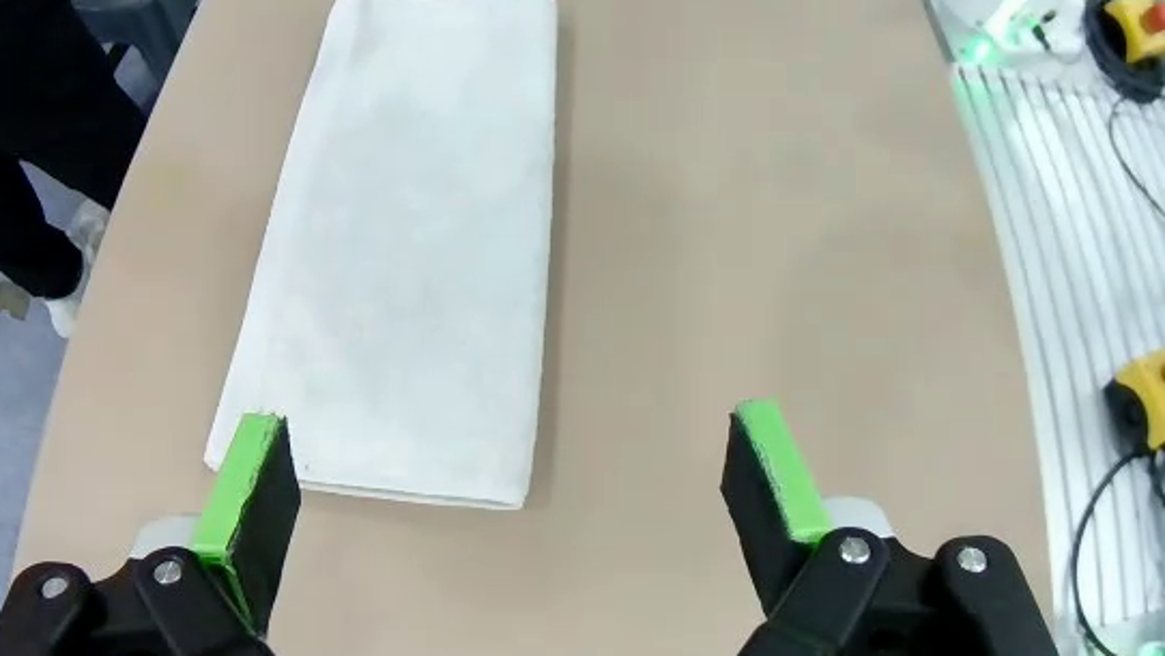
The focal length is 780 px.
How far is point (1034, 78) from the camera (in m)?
0.747
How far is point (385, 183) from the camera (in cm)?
47.8
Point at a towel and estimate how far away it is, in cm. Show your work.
Position in the image: (394, 317)
Opposite edges: (270, 219), (550, 253)
Size in pixels = sqrt((550 - 270)^2 + (253 - 219)^2) = 282 px
Real size ≈ 17.0 cm
Distance from the camera = focal length * real size / size in pixels = 780 * 17.0 / 282 = 47.0 cm
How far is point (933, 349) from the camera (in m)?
0.429
